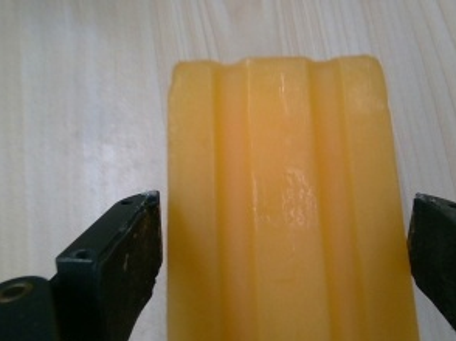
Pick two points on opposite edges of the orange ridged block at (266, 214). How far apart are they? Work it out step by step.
True size ≈ 5.7 cm
Edge pixels: (169, 214), (400, 214)
Size in pixels = 400 − 169 = 231 px
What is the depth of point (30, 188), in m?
0.192
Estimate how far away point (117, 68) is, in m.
0.207
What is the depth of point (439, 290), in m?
0.083
